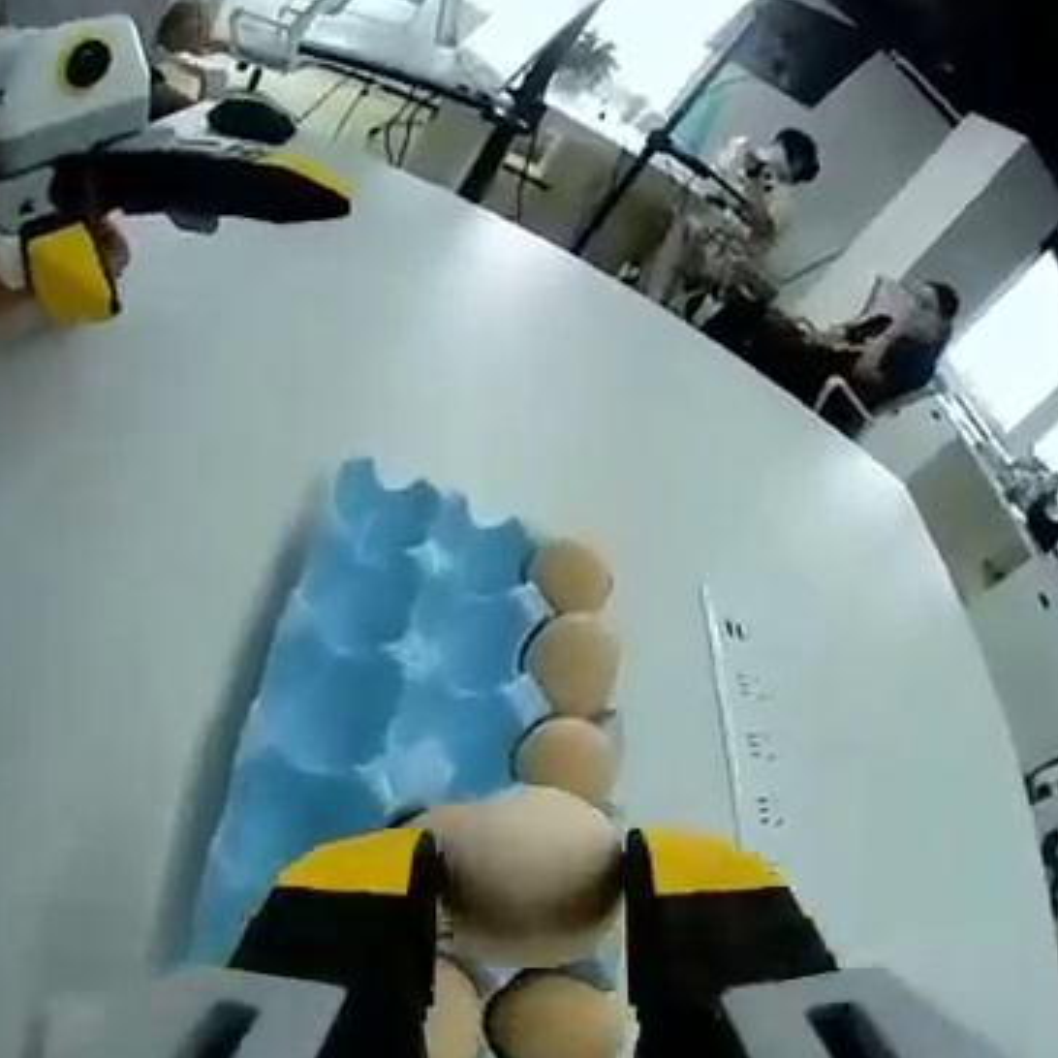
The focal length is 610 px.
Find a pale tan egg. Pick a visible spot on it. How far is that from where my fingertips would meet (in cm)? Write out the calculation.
Where the fingertips would meet: pixel (582, 801), depth: about 12.8 cm
Pale tan egg: pixel (571, 658), depth: about 24.5 cm
Forward = object depth - fingertip depth = 24.5 - 12.8 = 11.7 cm
Right of the fingertips: about 0.5 cm
Down from the fingertips: about -1.2 cm
Total distance = sqrt(forward^2 + right^2 + down^2) = sqrt(11.7^2 + 0.5^2 + (-1.2)^2) = 11.8 cm
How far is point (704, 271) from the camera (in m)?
2.142
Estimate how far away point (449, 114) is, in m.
2.272
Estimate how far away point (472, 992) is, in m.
0.152
